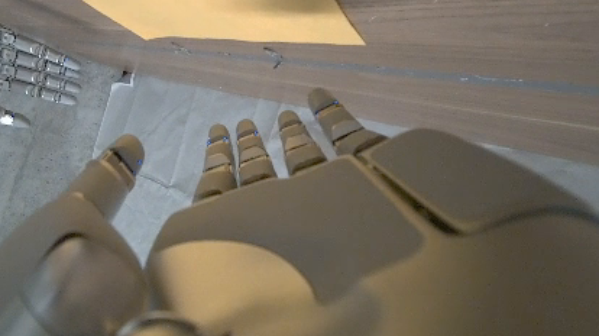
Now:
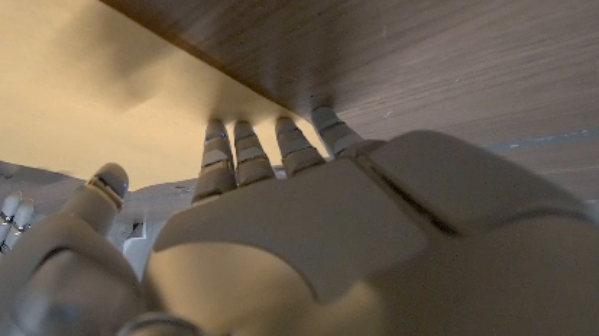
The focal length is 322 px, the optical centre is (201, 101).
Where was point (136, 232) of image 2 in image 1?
[124, 79]
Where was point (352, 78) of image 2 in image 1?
out of view
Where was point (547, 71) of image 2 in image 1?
[507, 14]
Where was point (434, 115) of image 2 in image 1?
[409, 30]
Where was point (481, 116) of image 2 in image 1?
[445, 42]
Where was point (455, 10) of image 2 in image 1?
out of view
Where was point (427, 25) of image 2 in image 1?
out of view
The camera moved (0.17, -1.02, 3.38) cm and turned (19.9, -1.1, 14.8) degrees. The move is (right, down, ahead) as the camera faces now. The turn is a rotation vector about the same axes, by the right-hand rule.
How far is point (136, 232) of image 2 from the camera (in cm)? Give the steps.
Same point in image 1: (124, 79)
Lens distortion: small, but non-square pixels can throw off triangulation
Depth ≈ 93.9 cm
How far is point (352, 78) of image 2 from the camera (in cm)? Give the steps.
Same point in image 1: out of view, so can't triangulate
Depth ≈ 15.9 cm
